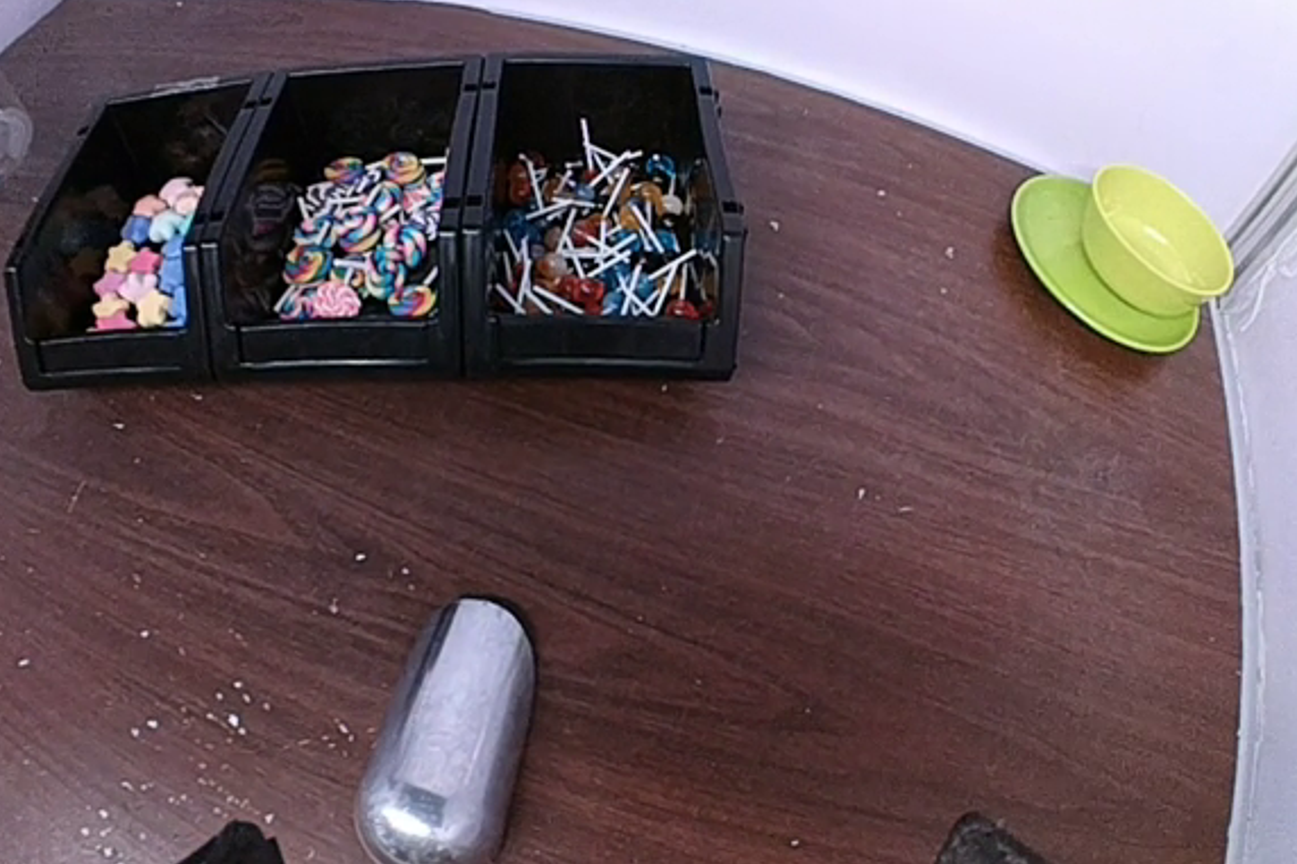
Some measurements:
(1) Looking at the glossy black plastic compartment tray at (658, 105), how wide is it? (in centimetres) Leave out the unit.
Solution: 12.0
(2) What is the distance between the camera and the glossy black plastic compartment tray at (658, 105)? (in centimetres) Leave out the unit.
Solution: 39.5
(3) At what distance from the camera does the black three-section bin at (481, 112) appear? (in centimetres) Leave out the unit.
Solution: 34.7
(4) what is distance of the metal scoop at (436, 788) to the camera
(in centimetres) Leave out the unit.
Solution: 25.1
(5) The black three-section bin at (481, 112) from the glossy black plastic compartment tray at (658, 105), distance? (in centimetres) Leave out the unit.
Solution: 10.6
